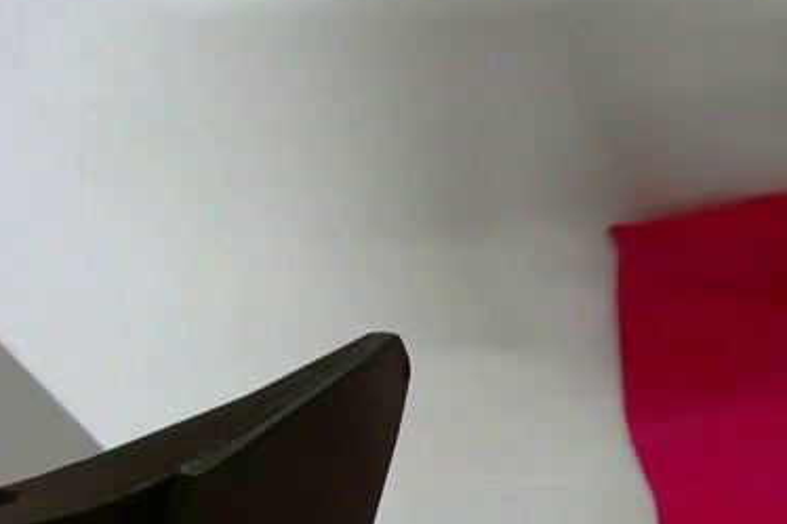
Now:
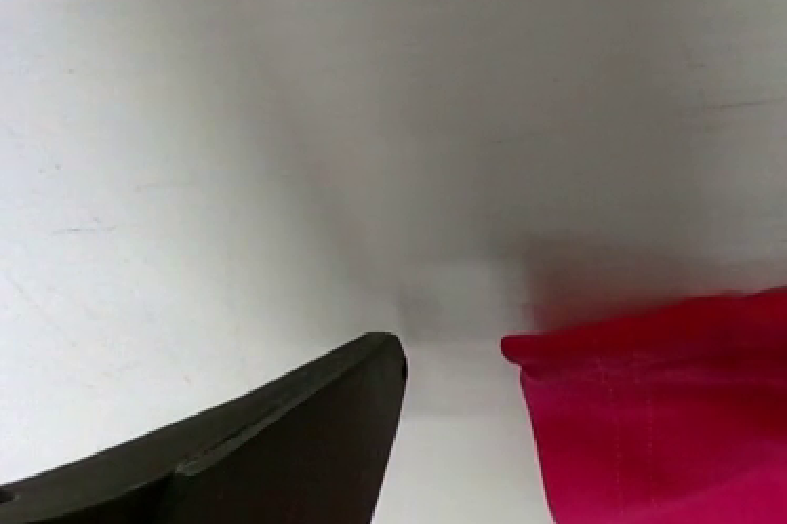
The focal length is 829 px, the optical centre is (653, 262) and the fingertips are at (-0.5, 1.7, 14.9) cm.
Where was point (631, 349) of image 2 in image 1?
[707, 245]
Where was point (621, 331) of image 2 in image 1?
[702, 221]
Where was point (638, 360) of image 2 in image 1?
[712, 256]
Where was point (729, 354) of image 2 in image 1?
out of view
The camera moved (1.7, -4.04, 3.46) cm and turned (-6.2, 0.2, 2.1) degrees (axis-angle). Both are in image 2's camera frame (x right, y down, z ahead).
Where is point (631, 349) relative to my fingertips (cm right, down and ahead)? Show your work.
Same point in image 1: (707, 245)
Lens distortion: small
With the camera's turn undone = (707, 245) rotated by (6.2, -0.2, -2.1) degrees = (702, 153)
Shift in y = 153 - 349 = -196 px
Pixels from centre = 153 - 262 = -109 px
Depth = (focal length · move down - pixels from centre · move ahead) / shift = (829 · (-4.04) - (-109) · 3.46) / (-196) = (-3349.16 - (-377.14)) / (-196) = -2972.02 / (-196) = 15.2 cm
Right of the camera = (x - centre x) · depth / focal length = (631 - 653) · 15.2 / 829 = -0.4 cm
Down from the camera = (y - centre y) · depth / focal length = (349 - 262) · 15.2 / 829 = 1.6 cm
Offset = (right, down, depth) - fingertips = (-0.4, 1.6, 15.2) - (-0.5, 1.7, 14.9) = (0.1, -0.1, 0.3) cm
Between the fingers? yes
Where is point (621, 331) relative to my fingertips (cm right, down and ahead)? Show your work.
Same point in image 1: (702, 221)
Lens distortion: small
With the camera's turn undone = (702, 221) rotated by (6.2, -0.2, -2.1) degrees = (696, 129)
Shift in y = 129 - 331 = -202 px
Pixels from centre = 129 - 262 = -133 px
Depth = (focal length · move down - pixels from centre · move ahead) / shift = (829 · (-4.04) - (-133) · 3.46) / (-202) = (-3349.16 - (-460.18)) / (-202) = -2888.98 / (-202) = 14.3 cm
Right of the camera = (x - centre x) · depth / focal length = (621 - 653) · 14.3 / 829 = -0.6 cm
Down from the camera = (y - centre y) · depth / focal length = (331 - 262) · 14.3 / 829 = 1.2 cm
Offset = (right, down, depth) - fingertips = (-0.6, 1.2, 14.3) - (-0.5, 1.7, 14.9) = (-0.1, -0.5, -0.6) cm
Between the fingers? yes
